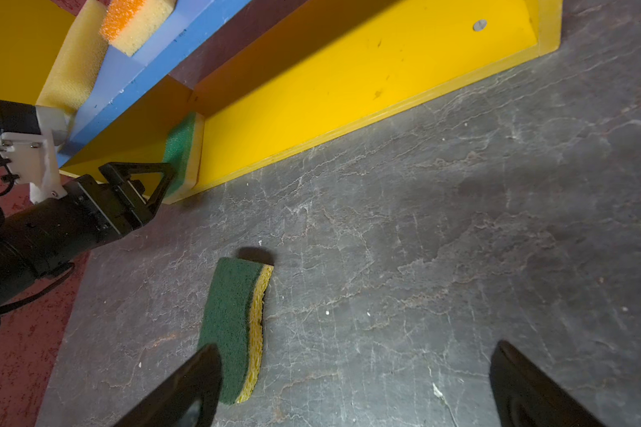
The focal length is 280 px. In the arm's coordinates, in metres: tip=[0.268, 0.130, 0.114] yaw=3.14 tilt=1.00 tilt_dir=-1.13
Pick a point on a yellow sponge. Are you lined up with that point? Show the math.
Yellow sponge: at (81, 55)
Where the gripper would land if it went straight down: (446, 348)
Offset right in the image: about -0.291 m
Offset up in the image: about 0.253 m
Image right, in the arm's axes = (cos(yaw), sin(yaw)) = (cos(3.14), sin(3.14)) = (-1.000, 0.002)
Image up, in the arm's axes = (-sin(yaw), cos(yaw)) = (-0.002, -1.000)
Move = offset right * image right + offset up * image up = -0.291 * (-1.000, 0.002) + 0.253 * (-0.002, -1.000) = (0.290, -0.254) m
Target = tip + move = (0.268, 0.130) + (0.290, -0.254) = (0.558, -0.124) m
Distance to move = sqrt(0.290^2 + (-0.254)^2) = 0.386 m
Lined up (within 0.02 m)? 0.386 >= 0.02, so no
